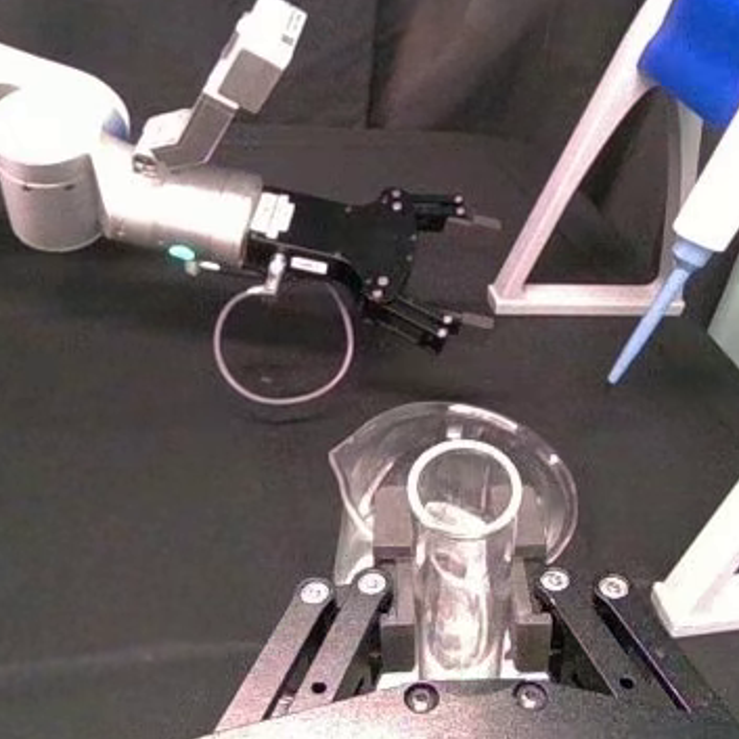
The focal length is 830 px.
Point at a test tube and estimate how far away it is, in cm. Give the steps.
Location: (465, 488)
Edge pixels: (415, 558), (511, 558)
Size in the image = 511 - 415 = 96 px
Physical size ≈ 1.9 cm
Distance from the camera = focal length * physical size / size in the image = 830 * 1.9 / 96 = 16.4 cm
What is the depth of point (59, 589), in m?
0.395
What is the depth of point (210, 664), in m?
0.374
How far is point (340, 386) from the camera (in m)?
0.551
